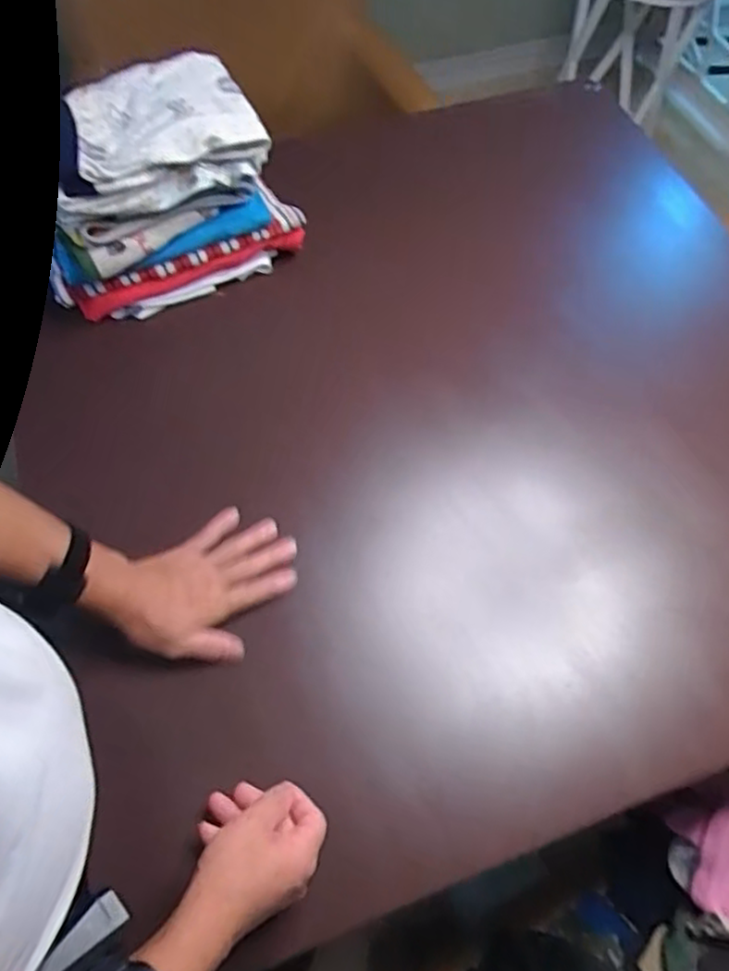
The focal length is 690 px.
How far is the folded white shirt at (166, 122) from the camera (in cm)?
76.0
